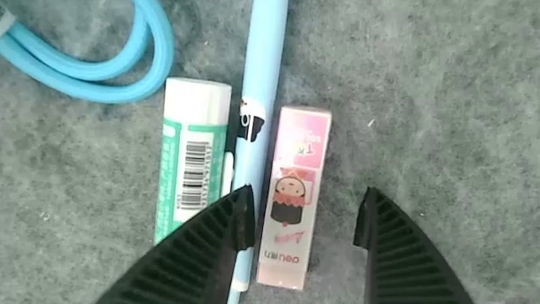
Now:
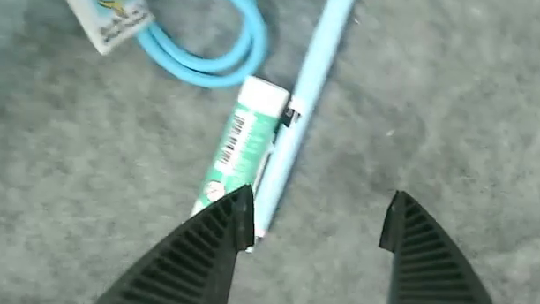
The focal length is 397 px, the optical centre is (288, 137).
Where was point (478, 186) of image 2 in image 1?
[504, 176]
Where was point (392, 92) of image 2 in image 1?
[364, 67]
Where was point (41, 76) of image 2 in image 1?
out of view
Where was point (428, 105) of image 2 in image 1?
[416, 77]
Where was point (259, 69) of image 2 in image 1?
[178, 65]
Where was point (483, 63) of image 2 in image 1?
[482, 7]
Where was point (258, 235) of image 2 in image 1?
hidden
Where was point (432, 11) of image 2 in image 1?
out of view
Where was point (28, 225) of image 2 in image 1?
out of view
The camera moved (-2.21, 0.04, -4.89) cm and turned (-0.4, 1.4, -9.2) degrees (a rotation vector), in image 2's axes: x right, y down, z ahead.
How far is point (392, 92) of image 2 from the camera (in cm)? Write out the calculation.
Match in image 1: (364, 67)
Lens distortion: small
Corrected for the turn = (364, 67) rotated by (0.4, -1.4, 9.2) degrees = (364, 77)
Disparity in x = 364 - 392 = -28 px
Pixels from centre = 364 - 288 = 76 px
Depth = (focal length * move right - pixels from centre * move ahead) / disparity = (397 * (-2.21) - 76 * (-4.89)) / (-28) = (-877.37 - (-371.64)) / (-28) = -505.73 / (-28) = 18.1 cm
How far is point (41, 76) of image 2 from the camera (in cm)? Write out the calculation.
Match in image 1: out of view, so can't triangulate
Depth by eye ~ 17.5 cm
